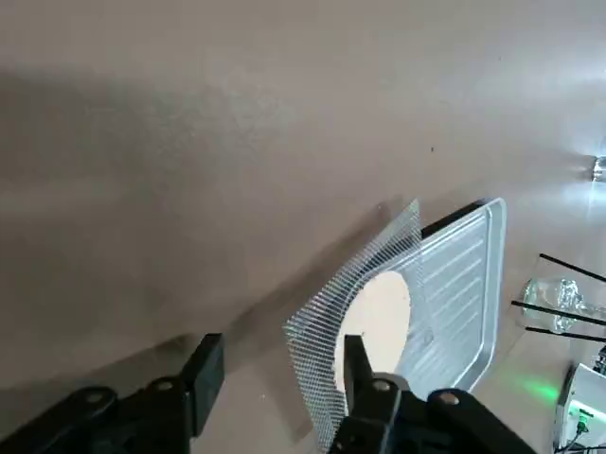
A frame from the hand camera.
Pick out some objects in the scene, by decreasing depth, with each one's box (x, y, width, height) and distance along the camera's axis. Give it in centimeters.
1. clear glass: [524, 278, 77, 56]; 50.5 cm
2. clear plastic tray: [397, 199, 110, 199]; 33.7 cm
3. white oval disc: [334, 271, 77, 122]; 23.2 cm

